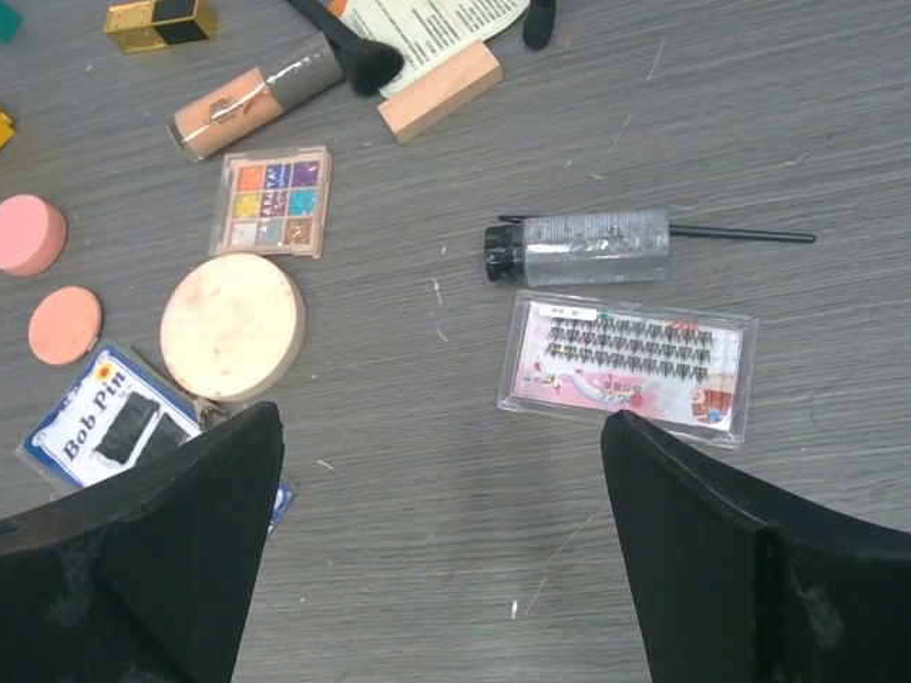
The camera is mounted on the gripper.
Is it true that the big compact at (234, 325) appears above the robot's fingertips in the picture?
yes
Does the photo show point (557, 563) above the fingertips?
no
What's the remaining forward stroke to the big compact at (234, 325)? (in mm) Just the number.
159
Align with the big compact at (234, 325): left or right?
left
